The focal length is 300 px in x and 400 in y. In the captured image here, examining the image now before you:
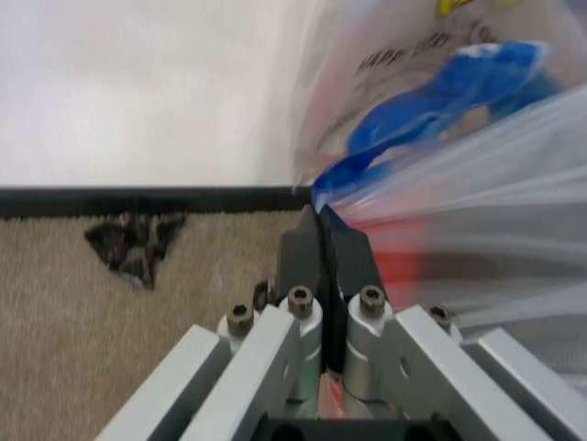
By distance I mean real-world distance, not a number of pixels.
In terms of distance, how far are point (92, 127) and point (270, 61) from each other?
19.5 centimetres

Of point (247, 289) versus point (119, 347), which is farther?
point (247, 289)

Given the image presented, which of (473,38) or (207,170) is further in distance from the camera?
(207,170)

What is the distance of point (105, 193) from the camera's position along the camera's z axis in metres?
0.39

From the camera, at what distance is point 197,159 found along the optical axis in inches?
15.11

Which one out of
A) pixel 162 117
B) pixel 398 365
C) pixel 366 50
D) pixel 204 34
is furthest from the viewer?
pixel 162 117

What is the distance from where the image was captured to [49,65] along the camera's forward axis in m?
0.26

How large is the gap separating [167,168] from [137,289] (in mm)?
142

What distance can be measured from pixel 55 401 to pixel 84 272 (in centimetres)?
12.1

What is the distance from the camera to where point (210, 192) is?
449 mm

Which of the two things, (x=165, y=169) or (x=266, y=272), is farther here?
(x=266, y=272)

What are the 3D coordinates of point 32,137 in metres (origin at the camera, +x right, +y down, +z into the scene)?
(-0.268, -0.068, 0.304)

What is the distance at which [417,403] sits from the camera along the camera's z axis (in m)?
0.07

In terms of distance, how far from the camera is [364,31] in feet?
0.64

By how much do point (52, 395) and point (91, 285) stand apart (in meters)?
0.10

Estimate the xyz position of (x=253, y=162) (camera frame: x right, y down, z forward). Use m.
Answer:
(-0.054, -0.065, 0.417)

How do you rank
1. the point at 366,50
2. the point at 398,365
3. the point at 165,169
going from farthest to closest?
1. the point at 165,169
2. the point at 366,50
3. the point at 398,365

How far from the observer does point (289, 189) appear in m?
0.50

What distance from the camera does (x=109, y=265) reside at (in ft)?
1.36

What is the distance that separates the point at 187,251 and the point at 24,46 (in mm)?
268

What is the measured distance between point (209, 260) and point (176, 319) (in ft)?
0.27

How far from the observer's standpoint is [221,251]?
1.572 ft

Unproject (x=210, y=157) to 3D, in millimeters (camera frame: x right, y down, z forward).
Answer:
(-105, -65, 385)
